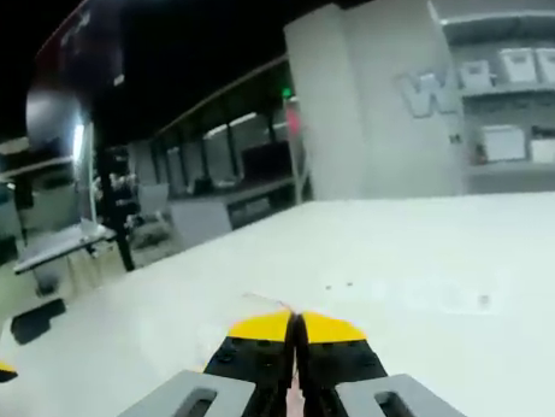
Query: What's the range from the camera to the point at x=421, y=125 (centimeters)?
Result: about 192.7 centimeters
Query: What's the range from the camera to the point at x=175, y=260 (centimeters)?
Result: about 64.3 centimeters
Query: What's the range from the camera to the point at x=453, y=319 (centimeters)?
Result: about 21.8 centimeters
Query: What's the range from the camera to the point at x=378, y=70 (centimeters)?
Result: about 203.5 centimeters
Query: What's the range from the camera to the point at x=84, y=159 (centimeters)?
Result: about 49.9 centimeters
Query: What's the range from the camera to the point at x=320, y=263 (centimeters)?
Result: about 46.8 centimeters
